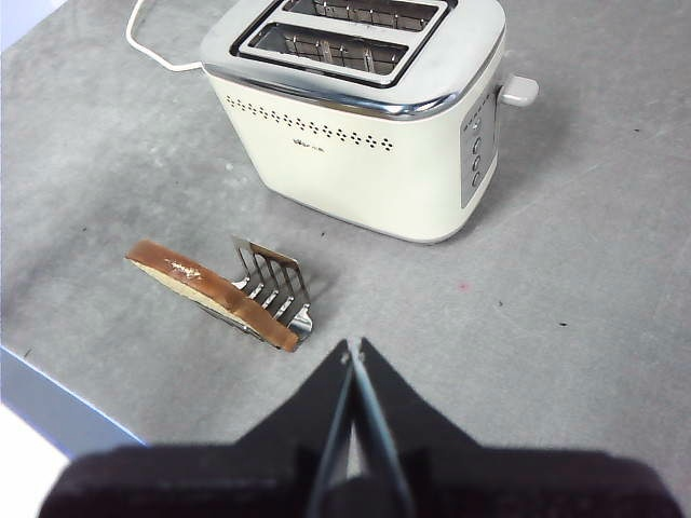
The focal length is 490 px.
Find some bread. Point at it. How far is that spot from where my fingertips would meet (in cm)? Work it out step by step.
Where the fingertips would meet: at (358, 374), depth ≈ 12.3 cm
Bread: at (211, 292), depth ≈ 33.3 cm
Forward = object depth - fingertip depth = 33.3 - 12.3 = 21.0 cm
Right of the fingertips ≈ -9.9 cm
Down from the fingertips ≈ -0.5 cm
Straight-line distance = sqrt(forward^2 + right^2 + down^2) = sqrt(21.0^2 + (-9.9)^2 + (-0.5)^2) = 23.2 cm
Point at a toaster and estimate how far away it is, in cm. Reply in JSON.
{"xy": [367, 108], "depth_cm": 35.0}
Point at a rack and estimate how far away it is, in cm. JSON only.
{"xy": [275, 283], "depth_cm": 48.7}
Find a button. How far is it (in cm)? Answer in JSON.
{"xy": [477, 142], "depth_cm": 40.6}
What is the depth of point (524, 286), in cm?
44.5
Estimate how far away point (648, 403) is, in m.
0.373
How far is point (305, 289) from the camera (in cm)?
46.9
